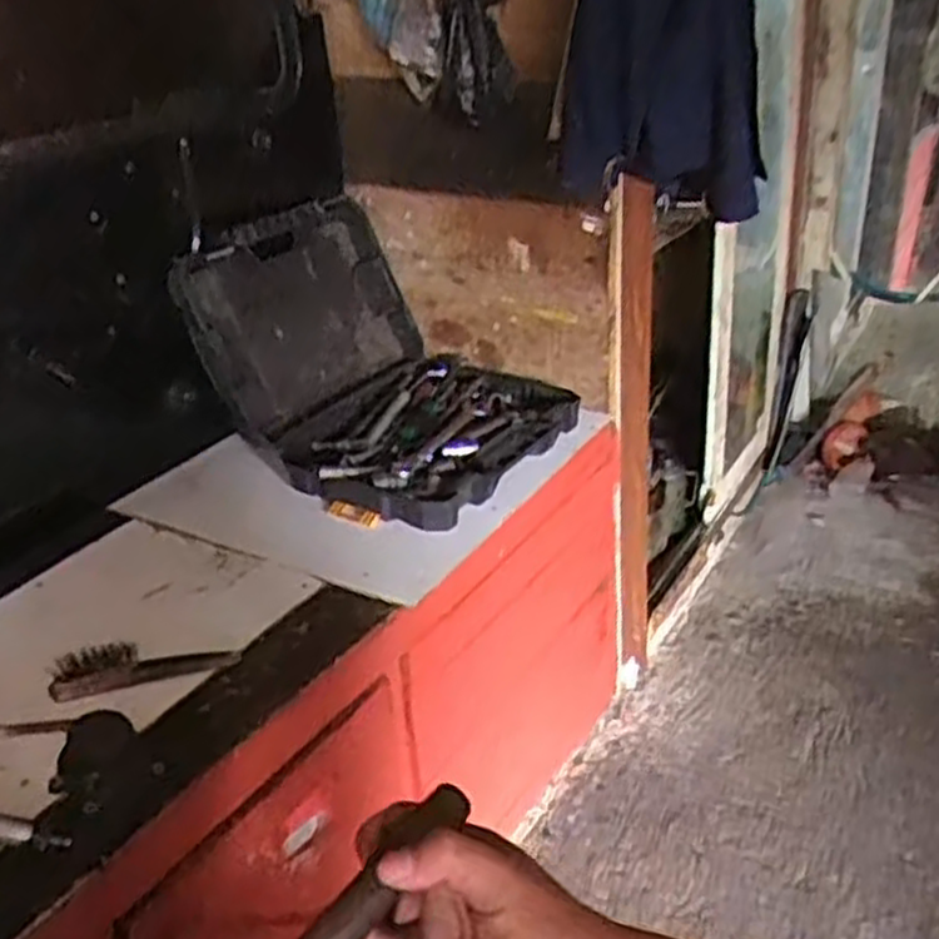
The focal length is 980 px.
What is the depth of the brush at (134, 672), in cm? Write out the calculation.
Opposite edges: (48, 691), (241, 650)
Physical size across the view ~ 22.9 cm
Size in pixels = sqrt((241 - 48)**2 + (691 - 650)**2) = 197 px
Distance from the camera = focal length * physical size / size in pixels = 980 * 22.9 / 197 = 113.9 cm
